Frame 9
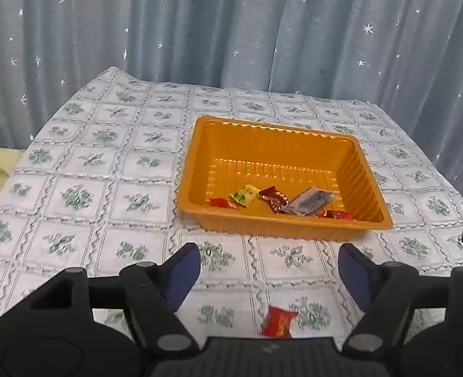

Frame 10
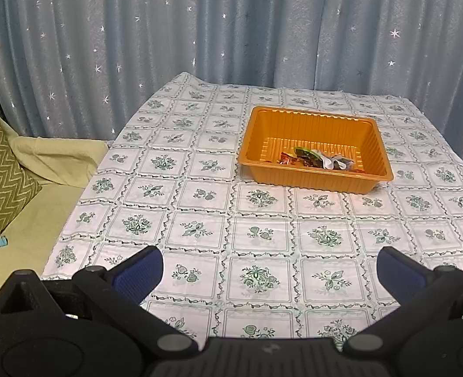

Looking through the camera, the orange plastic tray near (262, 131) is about 0.70 m away.
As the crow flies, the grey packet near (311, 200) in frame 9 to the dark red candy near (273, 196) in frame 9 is 0.05 m.
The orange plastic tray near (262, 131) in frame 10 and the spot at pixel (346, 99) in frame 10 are 0.39 m apart.
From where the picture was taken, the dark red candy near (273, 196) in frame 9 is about 0.48 m away.
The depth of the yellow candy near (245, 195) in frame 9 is 0.48 m.
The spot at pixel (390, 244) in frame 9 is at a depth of 0.44 m.
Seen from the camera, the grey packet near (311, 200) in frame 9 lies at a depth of 0.45 m.
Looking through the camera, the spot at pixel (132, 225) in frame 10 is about 0.52 m away.
